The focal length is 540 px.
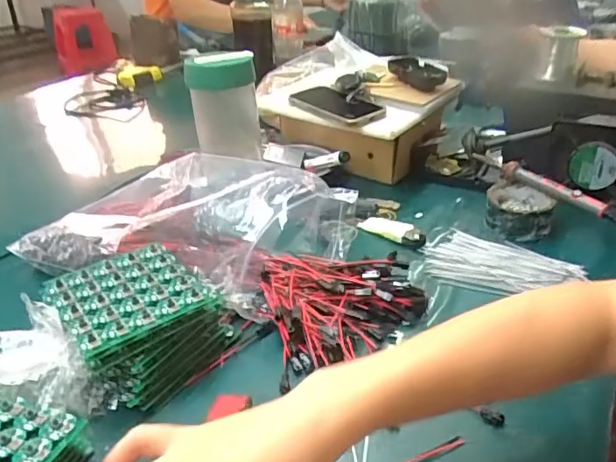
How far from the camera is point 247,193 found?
520 millimetres

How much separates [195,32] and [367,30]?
1.452ft

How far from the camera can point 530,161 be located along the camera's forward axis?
78.5 centimetres

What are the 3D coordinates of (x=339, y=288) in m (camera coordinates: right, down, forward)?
(0.033, 0.058, 0.543)

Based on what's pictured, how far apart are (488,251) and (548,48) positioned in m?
0.363

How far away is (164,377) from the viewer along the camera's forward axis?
1.523 feet

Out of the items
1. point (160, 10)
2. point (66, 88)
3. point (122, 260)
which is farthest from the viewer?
point (160, 10)

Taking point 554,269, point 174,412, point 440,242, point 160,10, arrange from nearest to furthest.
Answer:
point 174,412 < point 554,269 < point 440,242 < point 160,10

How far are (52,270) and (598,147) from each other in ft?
2.204

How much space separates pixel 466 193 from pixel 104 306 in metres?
0.528

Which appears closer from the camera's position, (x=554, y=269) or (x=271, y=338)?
(x=271, y=338)

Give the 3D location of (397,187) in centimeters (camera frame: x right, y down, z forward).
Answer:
(13.3, -6.4, 79.0)

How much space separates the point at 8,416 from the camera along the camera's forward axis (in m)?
0.388

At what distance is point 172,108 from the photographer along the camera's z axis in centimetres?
137.8

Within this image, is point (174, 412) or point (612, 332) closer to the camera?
point (612, 332)

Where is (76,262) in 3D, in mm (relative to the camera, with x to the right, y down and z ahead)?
(-242, 33, 581)

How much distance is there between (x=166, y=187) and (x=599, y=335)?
1.629 feet

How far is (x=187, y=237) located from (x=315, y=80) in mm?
460

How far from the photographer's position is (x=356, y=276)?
0.555 m

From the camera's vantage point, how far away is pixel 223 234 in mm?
525

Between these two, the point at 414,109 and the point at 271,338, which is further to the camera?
the point at 414,109

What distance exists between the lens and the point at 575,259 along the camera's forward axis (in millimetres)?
676

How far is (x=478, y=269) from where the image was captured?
1.970ft
